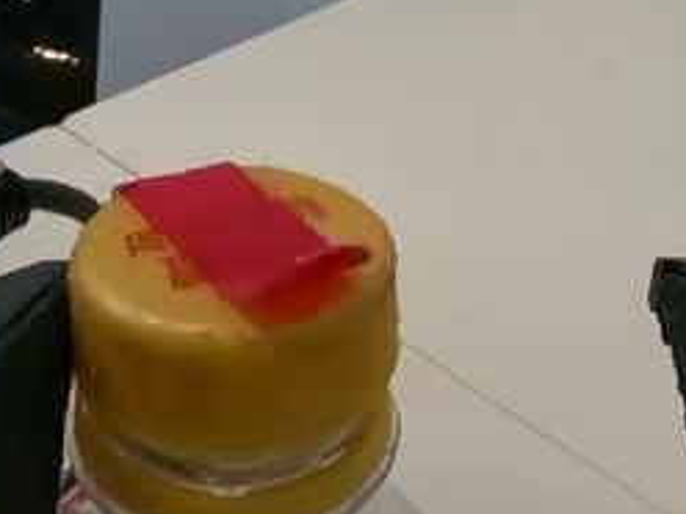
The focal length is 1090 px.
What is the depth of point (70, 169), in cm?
65.2
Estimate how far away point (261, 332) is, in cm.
8.3
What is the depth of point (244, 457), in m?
0.089
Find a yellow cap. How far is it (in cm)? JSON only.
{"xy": [228, 432], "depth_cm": 8.7}
